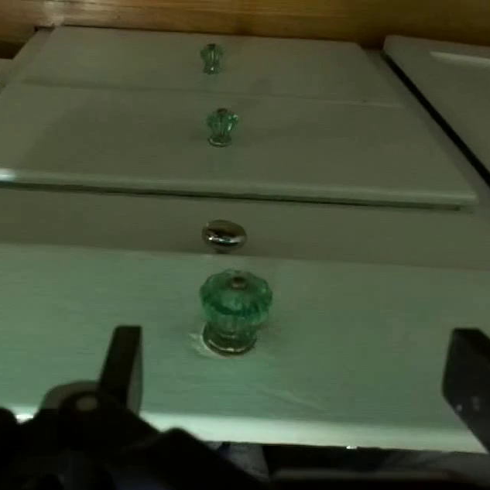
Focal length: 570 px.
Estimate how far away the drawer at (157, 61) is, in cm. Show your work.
Actual size ≈ 44.0 cm
Opposite edges: (37, 54), (378, 74)
Apparent size = √((378 − 37)² + (74 − 54)²) = 342 px
Depth = focal length × actual size / apparent size = 570 × 44.0 / 342 = 73.3 cm
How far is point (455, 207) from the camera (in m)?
0.492
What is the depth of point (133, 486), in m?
0.094
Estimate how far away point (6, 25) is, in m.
0.846
